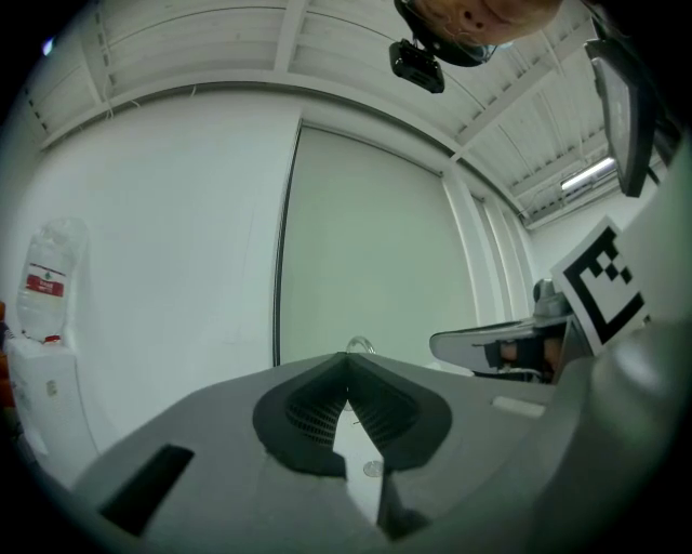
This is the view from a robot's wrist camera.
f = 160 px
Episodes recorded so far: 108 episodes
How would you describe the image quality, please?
Slightly soft, with strong fisheye distortion and dark corners.
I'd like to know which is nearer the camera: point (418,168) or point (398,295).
point (398,295)
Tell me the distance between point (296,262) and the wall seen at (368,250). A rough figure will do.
about 388 mm
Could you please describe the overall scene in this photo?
This is a wide fisheye view of a white room with a beamed ceiling and a large pale panel in the wall. A grey gripper with dark ribbed fingers fills the bottom, and a large bottle sits on a white dispenser at the left. Part of a person's face, with a head-mounted device, shows at the top, and a black-and-white square marker is on the right.
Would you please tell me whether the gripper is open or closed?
The gripper looks closed, with its fingertips meeting.
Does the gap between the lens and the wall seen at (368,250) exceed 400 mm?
yep
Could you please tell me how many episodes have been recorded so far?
108 episodes
